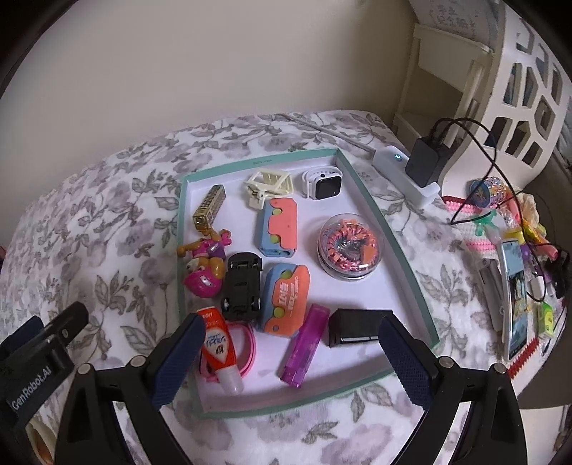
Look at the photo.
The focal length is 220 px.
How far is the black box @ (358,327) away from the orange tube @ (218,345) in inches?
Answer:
4.3 in
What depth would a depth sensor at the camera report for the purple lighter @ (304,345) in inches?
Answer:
Close to 7.2 in.
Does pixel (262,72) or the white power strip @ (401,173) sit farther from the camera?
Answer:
Farther: pixel (262,72)
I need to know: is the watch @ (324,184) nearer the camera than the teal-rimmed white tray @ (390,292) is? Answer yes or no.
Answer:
no
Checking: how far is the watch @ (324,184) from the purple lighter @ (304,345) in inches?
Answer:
Roughly 7.2 in in a straight line.
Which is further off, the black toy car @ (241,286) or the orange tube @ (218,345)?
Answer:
That would be the black toy car.
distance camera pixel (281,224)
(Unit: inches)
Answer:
Pixel (281,224) sits about 9.2 in away.
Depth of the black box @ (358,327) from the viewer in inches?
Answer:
It's 6.3 in away.
